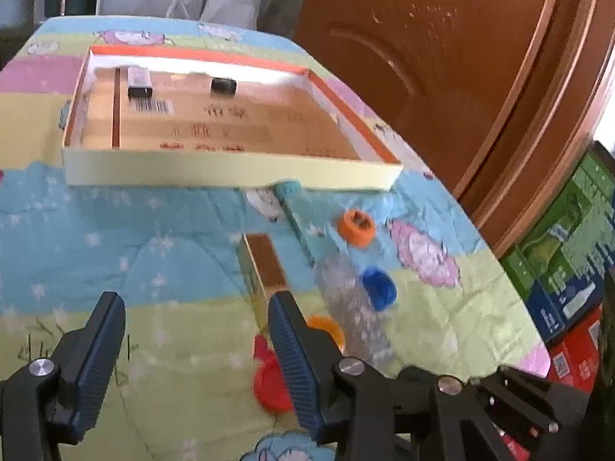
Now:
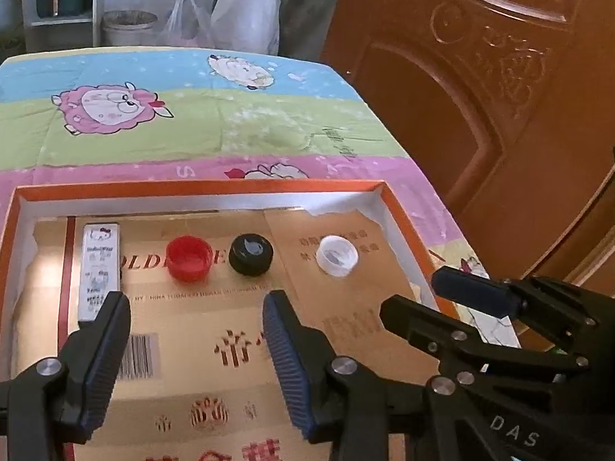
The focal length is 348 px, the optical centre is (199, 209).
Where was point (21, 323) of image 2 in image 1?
[91, 97]
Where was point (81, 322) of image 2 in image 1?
[131, 88]
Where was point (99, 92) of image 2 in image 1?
[125, 33]
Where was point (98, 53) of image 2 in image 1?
[120, 17]
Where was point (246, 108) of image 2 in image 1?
[223, 46]
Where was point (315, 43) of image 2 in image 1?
hidden
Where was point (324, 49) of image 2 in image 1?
hidden
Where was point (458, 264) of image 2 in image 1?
[373, 125]
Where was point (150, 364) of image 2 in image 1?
[167, 111]
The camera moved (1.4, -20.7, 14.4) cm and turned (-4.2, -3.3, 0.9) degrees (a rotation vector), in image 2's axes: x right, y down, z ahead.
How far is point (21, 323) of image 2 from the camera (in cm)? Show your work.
Match in image 1: (91, 97)
Lens distortion: too large to triangulate
Depth by eye ≈ 18.4 cm
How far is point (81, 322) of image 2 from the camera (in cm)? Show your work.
Match in image 1: (131, 88)
Lens distortion: too large to triangulate
Depth by eye ≈ 17.9 cm
